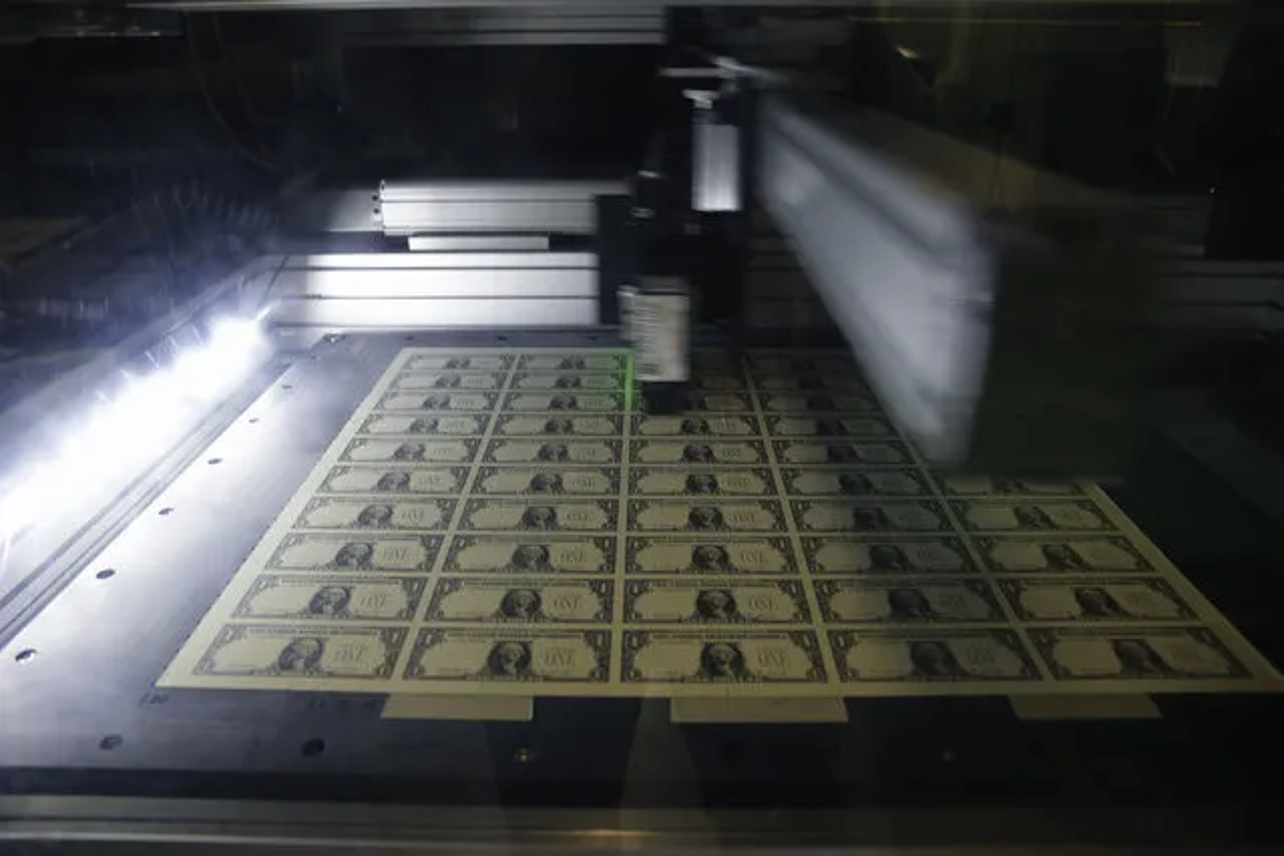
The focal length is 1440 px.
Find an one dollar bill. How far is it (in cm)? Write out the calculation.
Pixel: (1136, 654)
Edges: (1035, 648), (1248, 672)
Size in the image = √((1248 - 1035)² + (672 - 648)²) = 214 px
True size ≈ 16.4 cm
Distance from the camera = focal length · true size / size in the image = 1440 · 16.4 / 214 = 110.4 cm
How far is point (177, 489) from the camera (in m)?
1.359
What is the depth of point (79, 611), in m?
1.166
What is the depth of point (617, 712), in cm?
104.8
